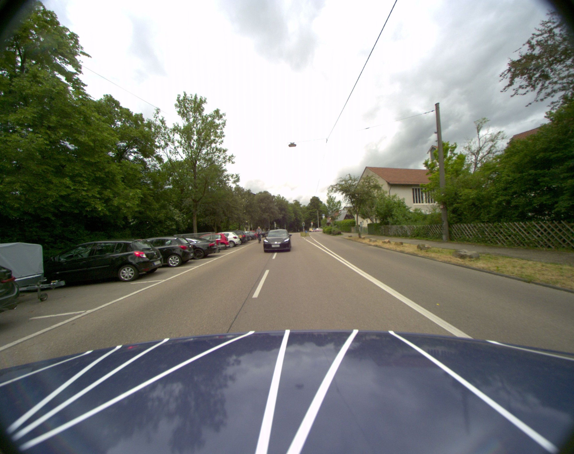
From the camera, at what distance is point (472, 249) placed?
10.4 metres

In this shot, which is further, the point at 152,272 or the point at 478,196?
the point at 478,196

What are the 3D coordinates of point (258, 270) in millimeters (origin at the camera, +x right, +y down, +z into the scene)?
(-1200, 1671, 8267)

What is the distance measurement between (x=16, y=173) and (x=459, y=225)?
27.0 m

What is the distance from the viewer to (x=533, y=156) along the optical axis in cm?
775

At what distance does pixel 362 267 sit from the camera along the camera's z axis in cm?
819

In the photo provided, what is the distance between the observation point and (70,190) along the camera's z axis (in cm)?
1299

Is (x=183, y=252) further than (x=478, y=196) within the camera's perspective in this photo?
No

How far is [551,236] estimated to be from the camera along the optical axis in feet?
26.3

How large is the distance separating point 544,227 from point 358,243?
11086 mm

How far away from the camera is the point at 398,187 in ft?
138

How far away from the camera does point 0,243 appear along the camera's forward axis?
1084 cm

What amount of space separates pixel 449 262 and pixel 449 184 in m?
8.66

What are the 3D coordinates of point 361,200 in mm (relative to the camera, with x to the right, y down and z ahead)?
(7363, -2915, 20239)

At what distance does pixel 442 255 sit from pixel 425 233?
7.32m

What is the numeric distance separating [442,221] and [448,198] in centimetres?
210

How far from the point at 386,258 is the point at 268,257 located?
6.26 meters

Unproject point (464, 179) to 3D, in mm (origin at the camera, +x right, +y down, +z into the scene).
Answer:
(10759, -3045, 12261)

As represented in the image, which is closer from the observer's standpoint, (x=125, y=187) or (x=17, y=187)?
(x=17, y=187)

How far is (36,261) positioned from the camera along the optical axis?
17.9 feet

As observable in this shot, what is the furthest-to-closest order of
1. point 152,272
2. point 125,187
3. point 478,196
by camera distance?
point 125,187
point 478,196
point 152,272

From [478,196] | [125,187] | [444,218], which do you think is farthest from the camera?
[125,187]

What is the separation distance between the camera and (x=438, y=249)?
11.1 m
